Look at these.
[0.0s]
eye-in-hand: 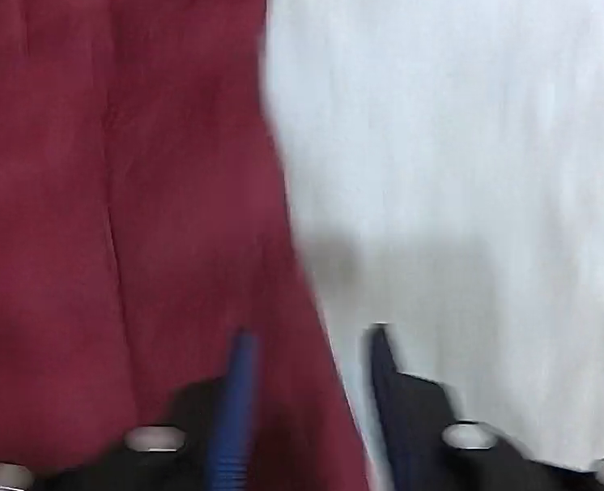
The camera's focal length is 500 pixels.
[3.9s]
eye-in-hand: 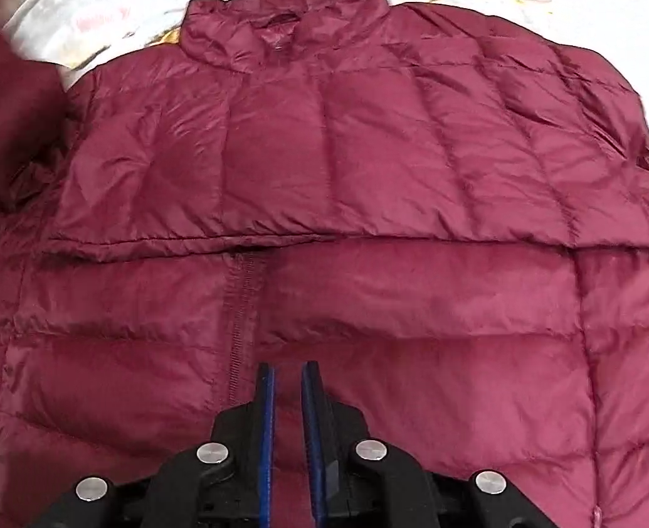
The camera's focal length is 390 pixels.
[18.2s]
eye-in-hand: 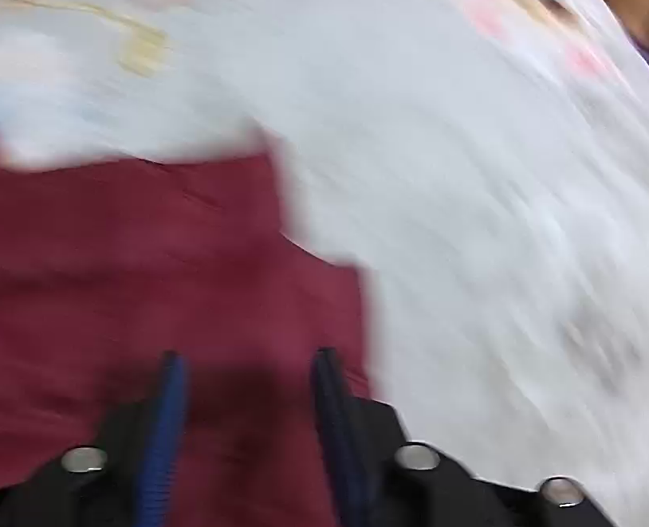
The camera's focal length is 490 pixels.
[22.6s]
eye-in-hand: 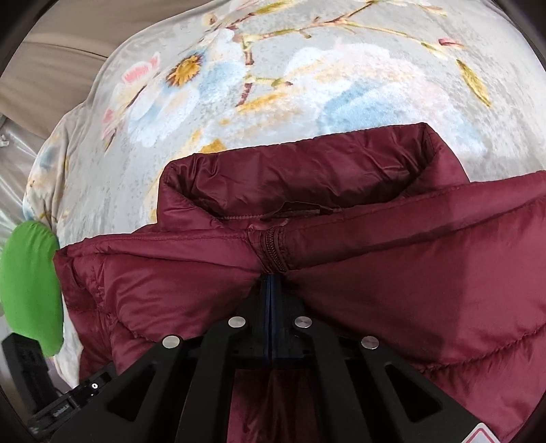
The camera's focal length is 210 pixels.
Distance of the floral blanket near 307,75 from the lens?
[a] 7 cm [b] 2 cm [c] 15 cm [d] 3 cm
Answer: [c]
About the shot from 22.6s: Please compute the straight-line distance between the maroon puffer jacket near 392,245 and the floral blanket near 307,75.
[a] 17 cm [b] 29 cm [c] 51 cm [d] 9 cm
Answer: [a]
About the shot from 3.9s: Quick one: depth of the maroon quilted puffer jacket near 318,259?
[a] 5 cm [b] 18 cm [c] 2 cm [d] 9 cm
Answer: [b]
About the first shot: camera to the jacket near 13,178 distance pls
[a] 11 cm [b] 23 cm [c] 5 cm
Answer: [b]
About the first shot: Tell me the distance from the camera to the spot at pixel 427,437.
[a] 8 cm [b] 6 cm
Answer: [a]
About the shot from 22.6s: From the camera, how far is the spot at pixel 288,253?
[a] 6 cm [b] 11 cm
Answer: [b]
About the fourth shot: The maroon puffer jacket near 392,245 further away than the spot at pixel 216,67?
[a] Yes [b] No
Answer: [b]
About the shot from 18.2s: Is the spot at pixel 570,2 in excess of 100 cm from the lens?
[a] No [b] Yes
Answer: [a]
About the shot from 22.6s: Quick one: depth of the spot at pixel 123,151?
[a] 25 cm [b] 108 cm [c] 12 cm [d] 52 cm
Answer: [a]
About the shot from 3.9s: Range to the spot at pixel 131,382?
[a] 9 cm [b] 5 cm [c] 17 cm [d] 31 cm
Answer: [c]
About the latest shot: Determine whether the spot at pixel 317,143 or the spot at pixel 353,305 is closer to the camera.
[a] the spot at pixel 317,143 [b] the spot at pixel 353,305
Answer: [b]
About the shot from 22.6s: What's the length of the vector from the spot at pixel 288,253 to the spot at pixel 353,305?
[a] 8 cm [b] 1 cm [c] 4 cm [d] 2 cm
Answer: [c]
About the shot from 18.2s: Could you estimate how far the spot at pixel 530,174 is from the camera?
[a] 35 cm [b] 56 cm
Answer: [a]
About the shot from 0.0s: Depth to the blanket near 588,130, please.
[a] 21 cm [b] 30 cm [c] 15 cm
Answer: [a]
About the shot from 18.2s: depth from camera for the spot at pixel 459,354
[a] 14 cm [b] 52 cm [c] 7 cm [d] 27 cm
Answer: [d]
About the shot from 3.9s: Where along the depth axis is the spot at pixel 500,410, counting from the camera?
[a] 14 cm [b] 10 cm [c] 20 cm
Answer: [a]
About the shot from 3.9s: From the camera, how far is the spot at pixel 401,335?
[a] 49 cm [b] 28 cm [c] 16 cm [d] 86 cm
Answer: [c]
